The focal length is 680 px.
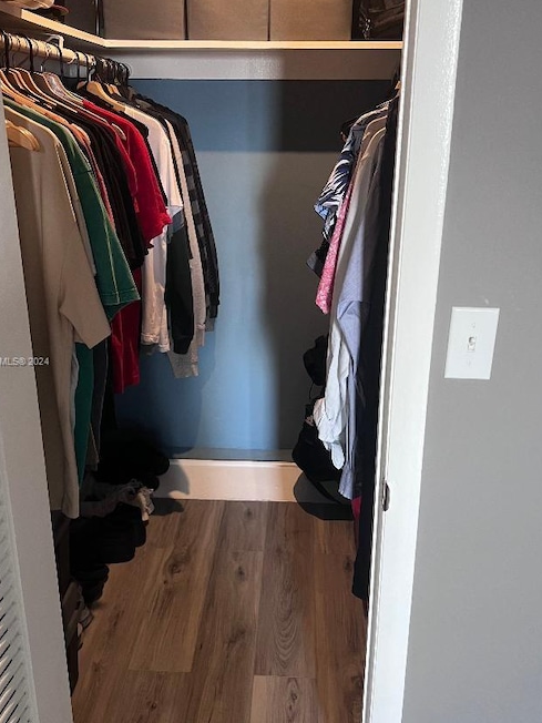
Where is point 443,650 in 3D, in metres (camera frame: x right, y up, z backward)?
(0.30, -0.50, -1.20)

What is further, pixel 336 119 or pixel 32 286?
pixel 336 119

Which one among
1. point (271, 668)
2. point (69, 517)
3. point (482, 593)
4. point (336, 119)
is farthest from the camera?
point (336, 119)

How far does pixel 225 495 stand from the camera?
9.46 feet

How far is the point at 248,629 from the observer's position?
7.08ft

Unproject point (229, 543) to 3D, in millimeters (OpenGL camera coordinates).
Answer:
(-156, -691, -2593)

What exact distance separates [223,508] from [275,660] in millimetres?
868

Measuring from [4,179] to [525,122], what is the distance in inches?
29.1

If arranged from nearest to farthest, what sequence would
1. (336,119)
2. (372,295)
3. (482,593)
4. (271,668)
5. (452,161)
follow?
(452,161) < (482,593) < (372,295) < (271,668) < (336,119)

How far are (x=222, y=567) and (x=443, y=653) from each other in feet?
4.47

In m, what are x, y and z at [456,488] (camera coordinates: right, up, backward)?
(0.30, -0.20, -1.10)

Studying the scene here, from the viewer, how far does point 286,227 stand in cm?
256

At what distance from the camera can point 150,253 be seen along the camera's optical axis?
79.2 inches

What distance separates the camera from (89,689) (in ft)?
6.30

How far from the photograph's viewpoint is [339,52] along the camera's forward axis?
7.28 feet

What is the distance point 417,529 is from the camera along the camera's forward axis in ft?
3.69

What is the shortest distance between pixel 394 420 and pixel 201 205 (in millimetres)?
1452

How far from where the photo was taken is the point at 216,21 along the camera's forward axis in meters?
2.17

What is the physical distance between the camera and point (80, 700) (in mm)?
1881

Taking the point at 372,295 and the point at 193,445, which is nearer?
the point at 372,295

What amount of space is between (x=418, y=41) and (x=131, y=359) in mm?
1313

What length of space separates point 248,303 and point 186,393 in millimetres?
458

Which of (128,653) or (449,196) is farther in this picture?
(128,653)
